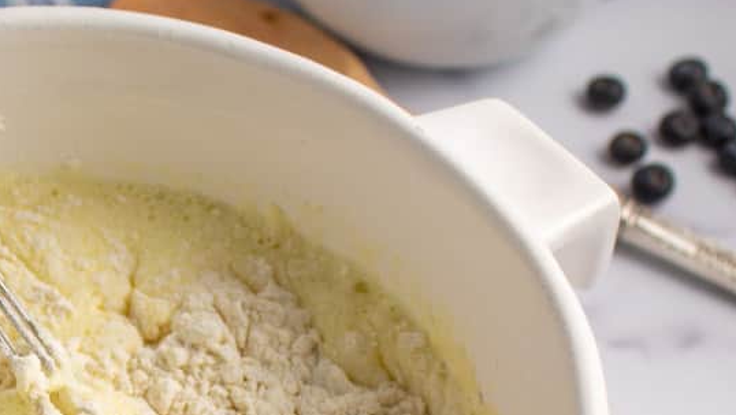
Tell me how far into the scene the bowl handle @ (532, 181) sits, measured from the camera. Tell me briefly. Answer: About 50.0 centimetres.
